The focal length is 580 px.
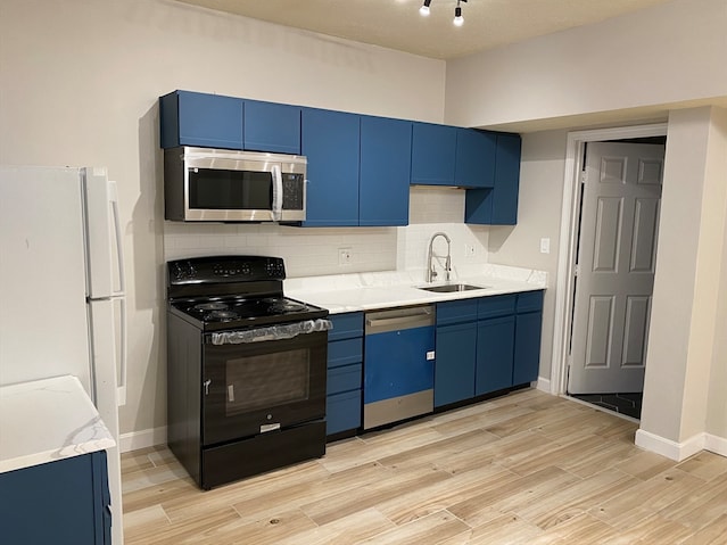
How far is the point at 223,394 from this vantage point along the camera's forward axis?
302 cm

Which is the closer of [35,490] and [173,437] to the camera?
[35,490]

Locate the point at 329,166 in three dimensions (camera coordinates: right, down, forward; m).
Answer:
(-0.22, -0.67, 3.66)

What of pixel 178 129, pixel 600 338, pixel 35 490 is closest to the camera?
pixel 35 490

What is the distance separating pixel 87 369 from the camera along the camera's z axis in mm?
2089

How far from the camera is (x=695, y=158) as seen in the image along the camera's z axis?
131 inches

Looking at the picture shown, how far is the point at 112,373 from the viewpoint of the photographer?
7.01ft

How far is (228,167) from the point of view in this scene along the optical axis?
320 centimetres

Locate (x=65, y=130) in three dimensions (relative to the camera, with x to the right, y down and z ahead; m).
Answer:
(-1.59, -0.76, 3.07)

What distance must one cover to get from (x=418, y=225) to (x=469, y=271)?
2.35ft

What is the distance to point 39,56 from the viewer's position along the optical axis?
297 centimetres

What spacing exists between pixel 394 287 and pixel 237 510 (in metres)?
2.04

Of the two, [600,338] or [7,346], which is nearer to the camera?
[7,346]

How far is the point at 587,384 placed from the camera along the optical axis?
4.67m

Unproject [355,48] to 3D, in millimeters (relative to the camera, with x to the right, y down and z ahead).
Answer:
(-56, -1586, 4069)

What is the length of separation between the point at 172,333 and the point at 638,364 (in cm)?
374

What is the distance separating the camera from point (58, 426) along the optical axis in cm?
168

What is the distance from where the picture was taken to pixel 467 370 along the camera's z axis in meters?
4.20

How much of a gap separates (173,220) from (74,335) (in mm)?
1330

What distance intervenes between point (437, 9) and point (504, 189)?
1749 millimetres

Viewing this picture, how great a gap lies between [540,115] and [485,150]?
663 mm

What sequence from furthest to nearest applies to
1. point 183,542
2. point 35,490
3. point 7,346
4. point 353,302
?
point 353,302 → point 183,542 → point 7,346 → point 35,490

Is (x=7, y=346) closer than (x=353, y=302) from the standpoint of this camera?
Yes
